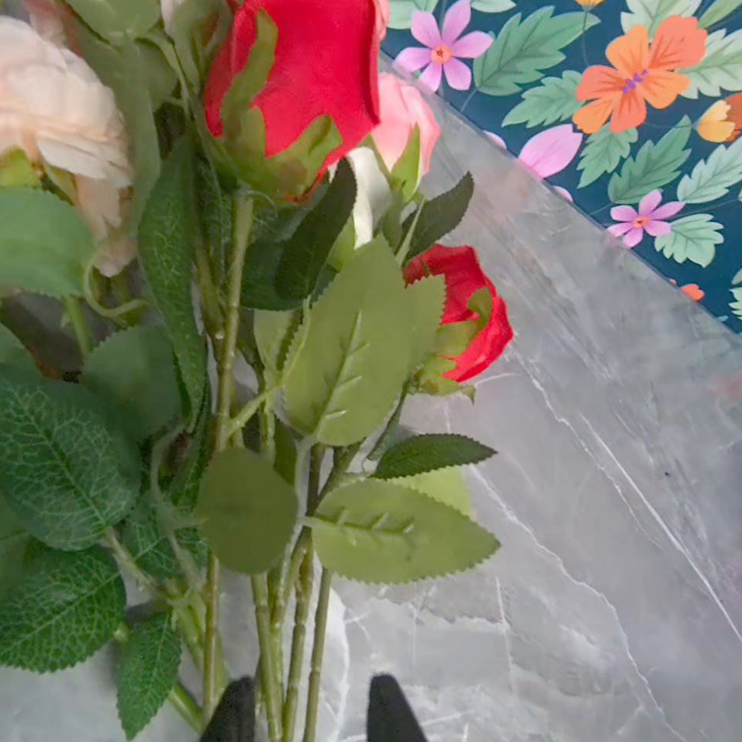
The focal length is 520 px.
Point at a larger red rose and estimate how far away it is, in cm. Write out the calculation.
Location: (312, 0)
Edges: (228, 32), (378, 103)
Span in pixels = √((378 − 228)² + (103 − 32)²) = 166 px
True span ≈ 4.5 cm
Depth = focal length × true span ÷ span in pixels = 520 × 4.5 ÷ 166 = 14.1 cm
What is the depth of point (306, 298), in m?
0.176
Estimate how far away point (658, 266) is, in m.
0.519
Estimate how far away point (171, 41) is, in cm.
15.4
